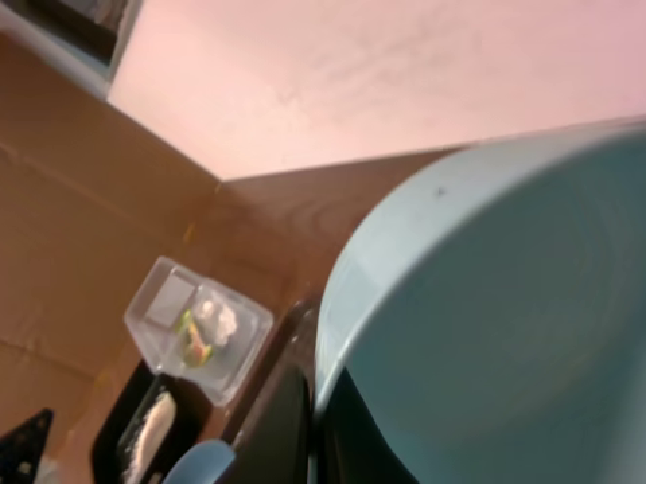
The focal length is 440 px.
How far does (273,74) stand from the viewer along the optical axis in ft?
1.800

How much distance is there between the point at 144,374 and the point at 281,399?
2.652ft

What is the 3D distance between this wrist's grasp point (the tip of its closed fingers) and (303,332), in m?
0.435

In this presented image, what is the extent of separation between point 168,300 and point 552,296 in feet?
2.554

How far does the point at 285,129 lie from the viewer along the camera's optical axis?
2.243ft

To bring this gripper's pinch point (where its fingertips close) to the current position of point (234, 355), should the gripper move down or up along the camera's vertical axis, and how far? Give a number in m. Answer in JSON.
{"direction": "down", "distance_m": 0.125}

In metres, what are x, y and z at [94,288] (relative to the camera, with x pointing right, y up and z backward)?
(-0.565, -0.115, -1.055)

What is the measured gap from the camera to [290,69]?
519 millimetres

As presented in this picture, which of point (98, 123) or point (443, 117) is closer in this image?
point (443, 117)

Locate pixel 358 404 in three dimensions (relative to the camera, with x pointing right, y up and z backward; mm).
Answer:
(6, -27, -74)

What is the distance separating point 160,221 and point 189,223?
7.4 cm

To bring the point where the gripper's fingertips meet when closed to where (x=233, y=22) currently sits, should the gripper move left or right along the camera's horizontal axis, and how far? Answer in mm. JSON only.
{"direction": "left", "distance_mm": 98}

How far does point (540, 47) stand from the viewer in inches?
12.72

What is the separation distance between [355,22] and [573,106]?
198 mm

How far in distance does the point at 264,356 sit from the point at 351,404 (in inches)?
19.55

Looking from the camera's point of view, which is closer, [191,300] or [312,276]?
[312,276]

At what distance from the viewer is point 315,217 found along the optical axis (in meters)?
0.667

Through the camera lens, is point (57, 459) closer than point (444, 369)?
No

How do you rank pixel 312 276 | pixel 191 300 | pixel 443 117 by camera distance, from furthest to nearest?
1. pixel 191 300
2. pixel 312 276
3. pixel 443 117

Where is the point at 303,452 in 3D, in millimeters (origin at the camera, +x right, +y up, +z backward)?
(-3, -30, -62)

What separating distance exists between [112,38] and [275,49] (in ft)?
1.587

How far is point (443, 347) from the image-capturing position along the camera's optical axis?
0.138 meters

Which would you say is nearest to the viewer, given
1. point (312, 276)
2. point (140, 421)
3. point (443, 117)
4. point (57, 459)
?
point (443, 117)

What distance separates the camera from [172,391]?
2.110 ft

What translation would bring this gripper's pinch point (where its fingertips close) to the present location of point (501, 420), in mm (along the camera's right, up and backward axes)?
(63, -25, -53)

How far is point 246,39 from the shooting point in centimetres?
50.9

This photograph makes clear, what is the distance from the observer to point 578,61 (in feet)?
1.043
